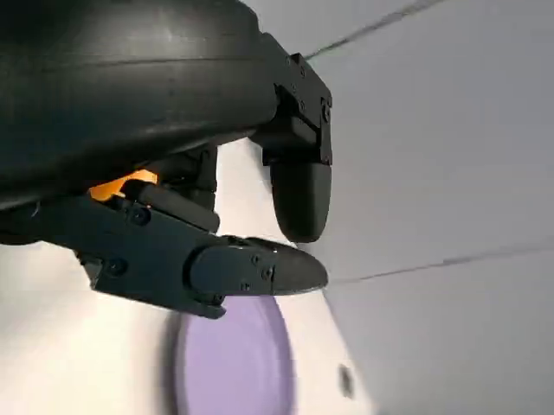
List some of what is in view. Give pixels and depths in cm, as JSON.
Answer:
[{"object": "plate", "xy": [235, 362], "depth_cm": 32.2}]

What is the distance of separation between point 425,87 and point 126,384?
0.451 m

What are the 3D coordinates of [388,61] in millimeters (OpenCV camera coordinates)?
(137, -190, 435)

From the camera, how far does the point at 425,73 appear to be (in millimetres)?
429

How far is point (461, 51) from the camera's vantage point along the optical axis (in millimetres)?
410

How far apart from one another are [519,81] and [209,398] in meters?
0.483

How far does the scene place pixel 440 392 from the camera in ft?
2.116

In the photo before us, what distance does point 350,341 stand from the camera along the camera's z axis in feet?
2.134

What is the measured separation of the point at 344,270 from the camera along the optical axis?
0.587 m

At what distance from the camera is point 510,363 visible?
578mm

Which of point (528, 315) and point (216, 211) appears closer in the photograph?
point (216, 211)

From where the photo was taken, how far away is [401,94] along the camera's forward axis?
0.447 metres

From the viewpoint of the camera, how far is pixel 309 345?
500 mm

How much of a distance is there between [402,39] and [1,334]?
47.4 cm

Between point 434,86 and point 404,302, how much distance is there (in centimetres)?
35.1

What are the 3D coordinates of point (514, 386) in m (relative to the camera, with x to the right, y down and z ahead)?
(0.411, 0.316, 0.595)

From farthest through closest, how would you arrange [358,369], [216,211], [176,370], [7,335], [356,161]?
[358,369] → [356,161] → [216,211] → [176,370] → [7,335]

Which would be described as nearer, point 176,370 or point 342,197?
point 176,370
